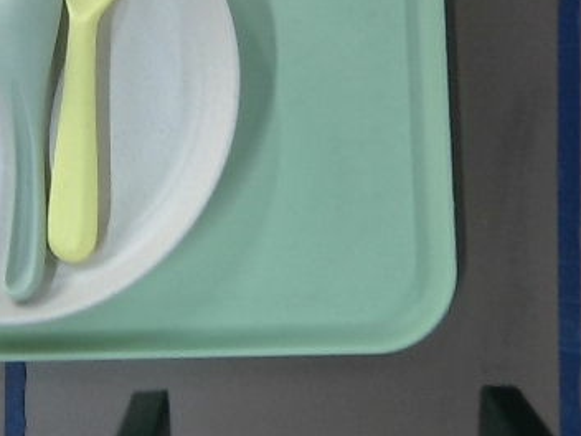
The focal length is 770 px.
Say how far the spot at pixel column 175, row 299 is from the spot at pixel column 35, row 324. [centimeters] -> about 6.3 cm
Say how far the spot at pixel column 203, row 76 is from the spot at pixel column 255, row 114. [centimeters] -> about 2.9 cm
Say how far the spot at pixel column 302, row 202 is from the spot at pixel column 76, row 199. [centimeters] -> about 9.7 cm
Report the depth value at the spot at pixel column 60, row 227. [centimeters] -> about 32.5 cm
